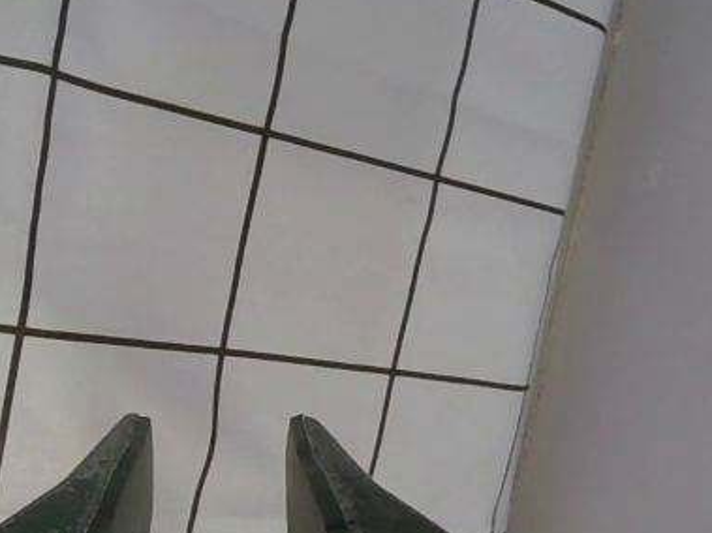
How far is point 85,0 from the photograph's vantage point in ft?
0.837

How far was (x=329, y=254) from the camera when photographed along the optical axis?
320 millimetres

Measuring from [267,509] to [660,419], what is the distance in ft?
0.651

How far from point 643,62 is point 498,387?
165 millimetres

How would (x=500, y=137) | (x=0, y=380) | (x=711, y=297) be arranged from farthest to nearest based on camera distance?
(x=711, y=297), (x=500, y=137), (x=0, y=380)

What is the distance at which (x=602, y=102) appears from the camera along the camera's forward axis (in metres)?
0.393

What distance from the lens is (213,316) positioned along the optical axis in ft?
0.963

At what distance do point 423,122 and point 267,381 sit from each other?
12.1 cm

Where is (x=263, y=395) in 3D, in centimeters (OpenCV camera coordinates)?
(-3.6, 5.0, 31.0)

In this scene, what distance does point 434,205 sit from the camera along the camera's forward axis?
1.137ft

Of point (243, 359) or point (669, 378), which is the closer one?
point (243, 359)

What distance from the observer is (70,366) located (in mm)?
263

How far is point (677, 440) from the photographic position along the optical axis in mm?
395

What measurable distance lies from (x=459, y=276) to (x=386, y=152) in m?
0.066

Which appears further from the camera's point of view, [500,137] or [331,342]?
[500,137]

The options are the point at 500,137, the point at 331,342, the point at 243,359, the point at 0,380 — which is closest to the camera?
the point at 0,380

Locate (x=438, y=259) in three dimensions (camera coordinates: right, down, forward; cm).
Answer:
(3.3, -0.2, 35.1)

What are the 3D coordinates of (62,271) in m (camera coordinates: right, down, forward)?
(-0.097, 0.001, 0.259)

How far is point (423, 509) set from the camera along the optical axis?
365 millimetres

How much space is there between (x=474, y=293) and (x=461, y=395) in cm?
4.6

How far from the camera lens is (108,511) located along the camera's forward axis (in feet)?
0.293

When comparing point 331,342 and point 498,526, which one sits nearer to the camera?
point 331,342

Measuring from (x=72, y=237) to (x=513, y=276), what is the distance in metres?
0.201
